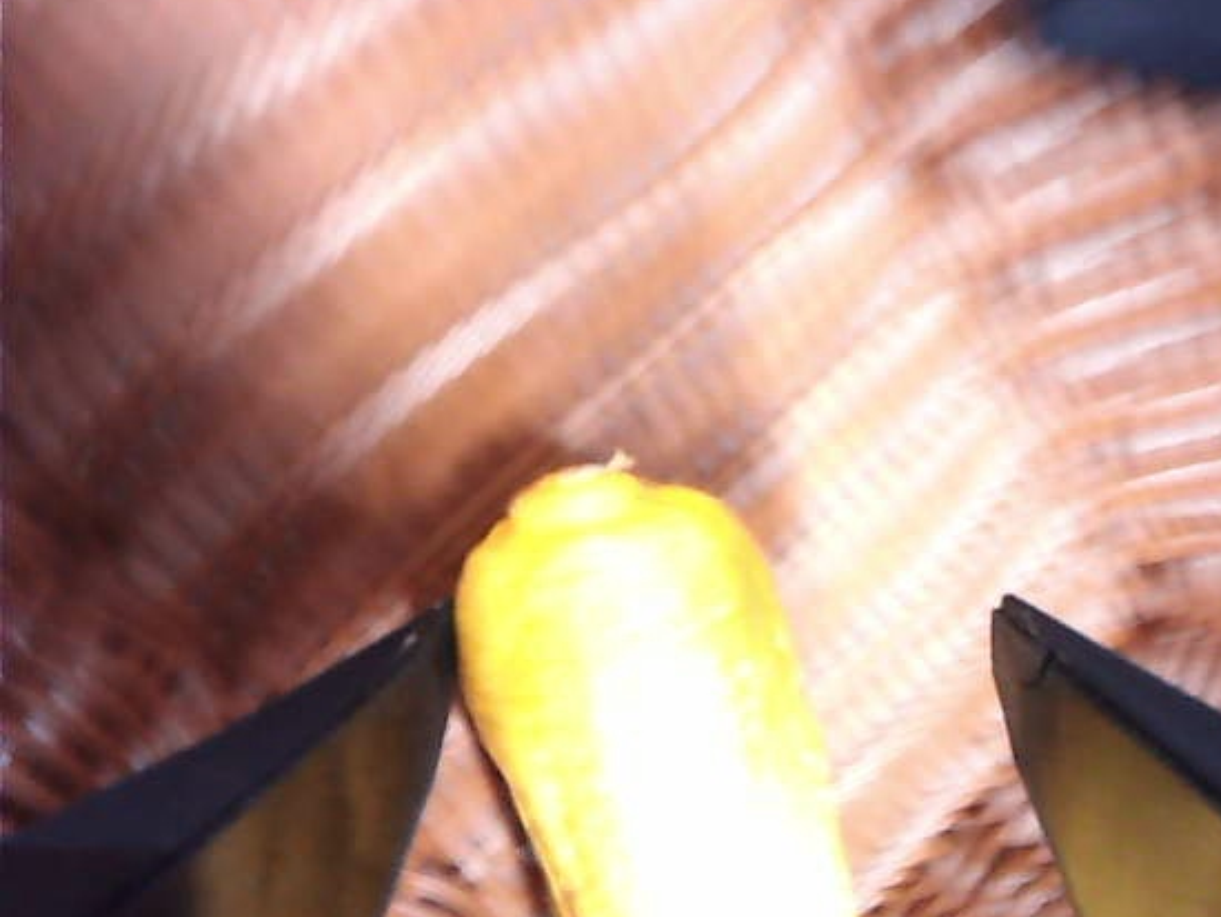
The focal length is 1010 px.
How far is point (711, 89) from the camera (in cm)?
15.9
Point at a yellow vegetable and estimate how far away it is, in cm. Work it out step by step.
Location: (644, 718)
Edges: (506, 778), (799, 688)
Size in the image = √((799 − 506)² + (778 − 688)²) = 307 px
Actual size ≈ 4.1 cm
Distance = focal length × actual size / size in the image = 1010 × 4.1 / 307 = 13.5 cm
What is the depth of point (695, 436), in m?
0.162
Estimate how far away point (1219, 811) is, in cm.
8.2
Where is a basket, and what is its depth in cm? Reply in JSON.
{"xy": [416, 200], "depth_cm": 14.8}
